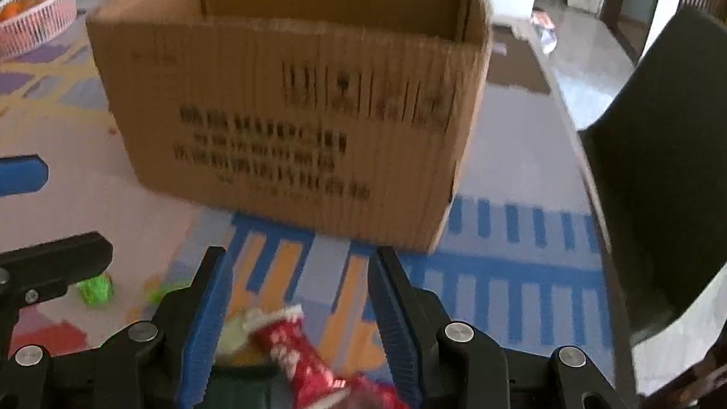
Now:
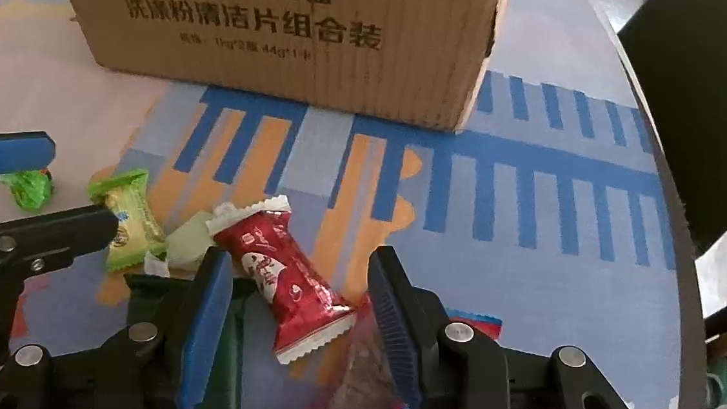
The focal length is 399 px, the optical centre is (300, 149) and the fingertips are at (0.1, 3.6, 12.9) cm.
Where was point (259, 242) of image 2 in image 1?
[283, 339]
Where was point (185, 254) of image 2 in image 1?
[228, 346]
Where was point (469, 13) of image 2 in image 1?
[435, 180]
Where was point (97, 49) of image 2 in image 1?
[141, 172]
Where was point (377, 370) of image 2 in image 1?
out of view
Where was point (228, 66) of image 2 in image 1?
[253, 201]
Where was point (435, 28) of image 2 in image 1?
[409, 189]
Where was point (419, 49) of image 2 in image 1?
[399, 202]
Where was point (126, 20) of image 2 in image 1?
[172, 158]
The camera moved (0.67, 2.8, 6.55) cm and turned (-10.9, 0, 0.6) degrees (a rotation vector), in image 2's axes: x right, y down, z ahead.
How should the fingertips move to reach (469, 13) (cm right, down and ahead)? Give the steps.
Same point in image 1: (435, 180)
Lens distortion: too large to triangulate
Depth ≈ 13.4 cm
Right of the camera ≈ 6.4 cm
Down from the camera ≈ -5.1 cm
From the fingertips = (right, down, depth) − fingertips = (6.4, -5.1, 13.4) − (0.1, 3.6, 12.9) = (6.3, -8.7, 0.5) cm
Between the fingers? no
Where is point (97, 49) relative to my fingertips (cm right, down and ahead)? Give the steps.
Same point in image 1: (141, 172)
Lens distortion: too large to triangulate
Depth ≈ 22.7 cm
Right of the camera ≈ -13.0 cm
Down from the camera ≈ -6.4 cm
From the fingertips = (right, down, depth) − fingertips = (-13.0, -6.4, 22.7) − (0.1, 3.6, 12.9) = (-13.1, -10.0, 9.8) cm
Between the fingers? no
